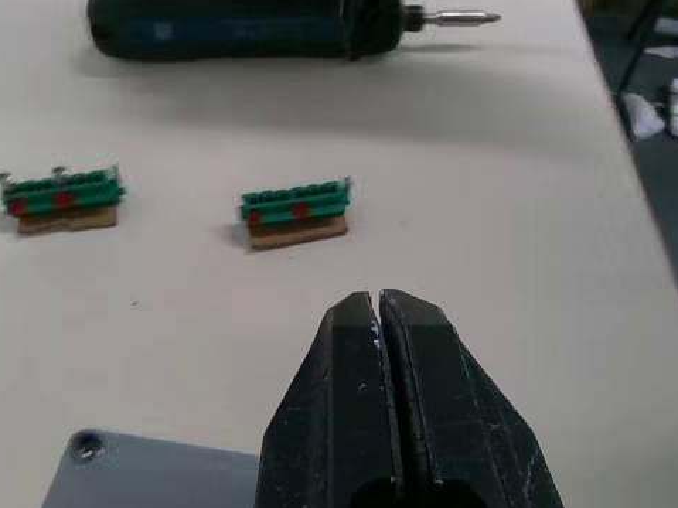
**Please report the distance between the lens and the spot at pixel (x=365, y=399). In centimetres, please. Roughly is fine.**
Approximately 7cm.

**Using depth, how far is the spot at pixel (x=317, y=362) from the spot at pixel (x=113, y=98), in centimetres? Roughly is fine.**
Just about 27cm.

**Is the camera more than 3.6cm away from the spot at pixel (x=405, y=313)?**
Yes.

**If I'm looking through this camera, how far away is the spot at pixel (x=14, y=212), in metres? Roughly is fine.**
Approximately 0.23m.

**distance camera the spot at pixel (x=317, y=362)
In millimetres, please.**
The camera is 75mm from the spot at pixel (x=317, y=362).

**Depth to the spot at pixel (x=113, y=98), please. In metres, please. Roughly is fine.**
Roughly 0.30m.

